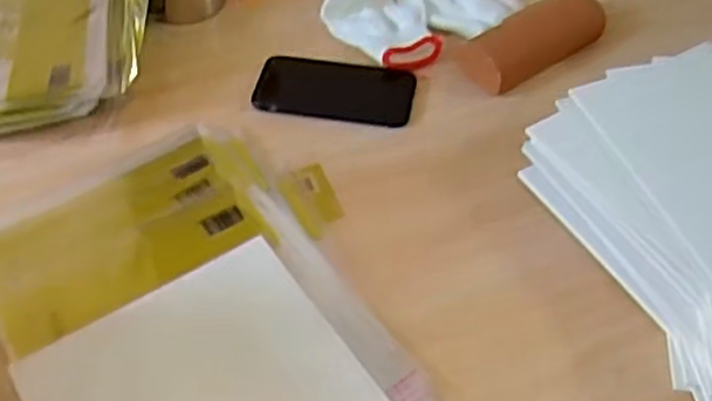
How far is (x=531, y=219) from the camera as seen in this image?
0.65 metres

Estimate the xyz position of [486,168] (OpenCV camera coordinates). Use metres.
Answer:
(0.113, -0.028, 0.679)

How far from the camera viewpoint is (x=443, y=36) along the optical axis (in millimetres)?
774

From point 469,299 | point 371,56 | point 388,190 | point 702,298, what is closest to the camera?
point 702,298

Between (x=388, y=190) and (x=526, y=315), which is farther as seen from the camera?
(x=388, y=190)

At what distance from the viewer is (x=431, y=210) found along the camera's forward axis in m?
0.65

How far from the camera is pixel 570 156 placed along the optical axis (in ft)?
2.07

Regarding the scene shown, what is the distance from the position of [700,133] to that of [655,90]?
0.165ft

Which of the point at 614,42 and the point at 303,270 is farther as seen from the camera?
the point at 614,42

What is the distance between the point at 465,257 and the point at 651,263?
0.449ft

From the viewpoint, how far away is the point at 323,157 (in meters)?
0.69

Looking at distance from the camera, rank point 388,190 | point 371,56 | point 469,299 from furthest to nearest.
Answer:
point 371,56
point 388,190
point 469,299

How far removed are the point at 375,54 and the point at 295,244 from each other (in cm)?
23.4

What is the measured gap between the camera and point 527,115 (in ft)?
2.34

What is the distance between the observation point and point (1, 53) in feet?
2.43

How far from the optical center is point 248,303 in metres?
0.57

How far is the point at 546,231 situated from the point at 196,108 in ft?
1.10

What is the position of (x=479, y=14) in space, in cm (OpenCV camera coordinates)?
(12.6, -19.0, 80.3)

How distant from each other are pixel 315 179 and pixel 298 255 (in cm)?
8.2

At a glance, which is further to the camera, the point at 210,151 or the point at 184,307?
the point at 210,151

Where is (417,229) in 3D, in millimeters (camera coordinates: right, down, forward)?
(50, 23, 638)

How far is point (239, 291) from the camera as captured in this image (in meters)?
0.58

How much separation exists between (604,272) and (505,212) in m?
0.09
